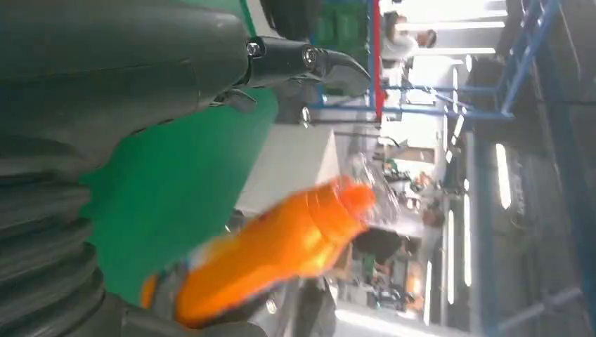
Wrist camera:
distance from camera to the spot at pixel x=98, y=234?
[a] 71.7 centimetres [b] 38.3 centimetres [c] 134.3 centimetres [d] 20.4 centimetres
b
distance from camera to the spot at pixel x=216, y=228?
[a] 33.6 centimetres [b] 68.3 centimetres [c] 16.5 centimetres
b
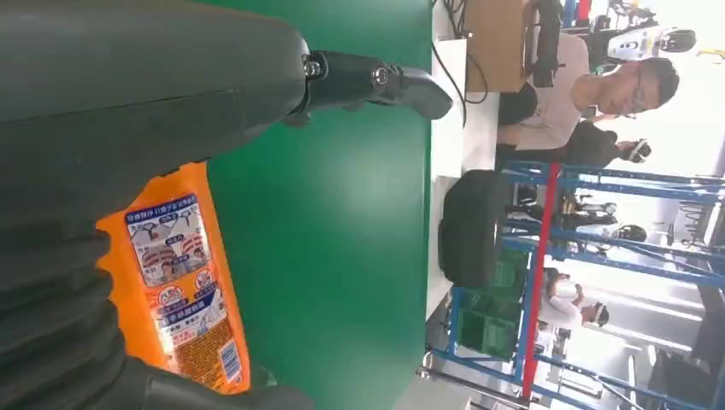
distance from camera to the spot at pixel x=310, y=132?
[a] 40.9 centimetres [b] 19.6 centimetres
a
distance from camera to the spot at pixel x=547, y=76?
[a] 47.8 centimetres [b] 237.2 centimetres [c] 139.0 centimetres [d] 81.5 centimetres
d
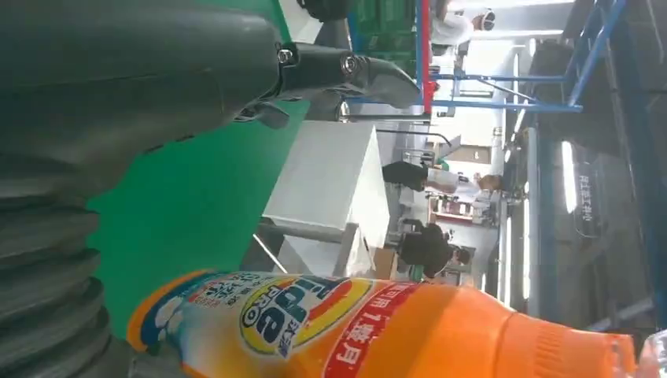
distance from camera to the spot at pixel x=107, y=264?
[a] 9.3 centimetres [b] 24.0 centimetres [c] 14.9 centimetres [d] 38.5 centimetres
d
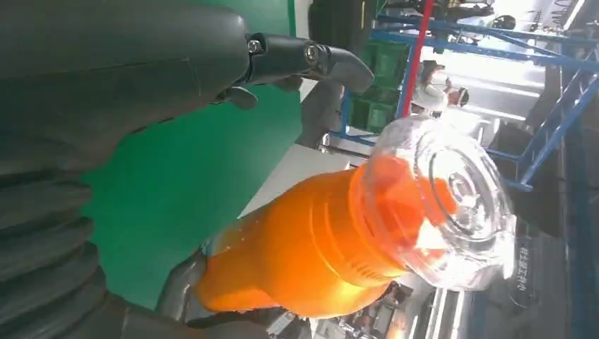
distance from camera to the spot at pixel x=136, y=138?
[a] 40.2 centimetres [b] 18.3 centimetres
a
